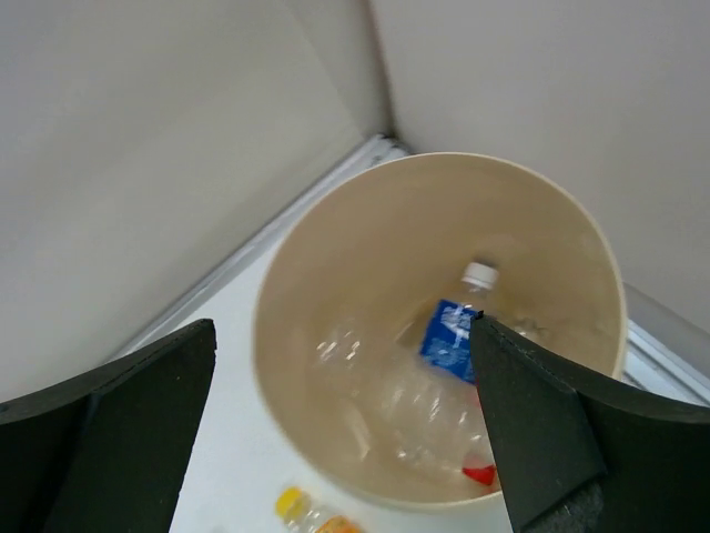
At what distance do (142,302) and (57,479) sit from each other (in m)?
0.640

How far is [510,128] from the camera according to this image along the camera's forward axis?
46.4 centimetres

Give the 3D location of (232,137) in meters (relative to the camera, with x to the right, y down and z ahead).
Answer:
(-0.162, -0.172, 0.568)

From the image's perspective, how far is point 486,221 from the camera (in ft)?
1.203

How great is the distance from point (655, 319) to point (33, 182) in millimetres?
672

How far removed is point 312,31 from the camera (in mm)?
540

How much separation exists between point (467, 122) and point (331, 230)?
276 millimetres

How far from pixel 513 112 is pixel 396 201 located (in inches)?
7.44

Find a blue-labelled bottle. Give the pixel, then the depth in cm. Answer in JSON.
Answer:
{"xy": [449, 333], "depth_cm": 40.4}

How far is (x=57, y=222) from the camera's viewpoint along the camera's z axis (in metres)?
0.508

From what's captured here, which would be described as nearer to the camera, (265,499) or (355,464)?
(355,464)

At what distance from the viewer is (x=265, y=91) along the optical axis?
555mm

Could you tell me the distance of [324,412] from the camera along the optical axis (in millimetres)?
319

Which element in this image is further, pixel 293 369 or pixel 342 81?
pixel 342 81

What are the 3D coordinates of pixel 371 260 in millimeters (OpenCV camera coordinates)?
(13, -8, 396)

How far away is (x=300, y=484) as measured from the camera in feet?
1.597

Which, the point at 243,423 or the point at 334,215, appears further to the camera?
the point at 243,423

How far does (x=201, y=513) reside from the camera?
1.664 feet
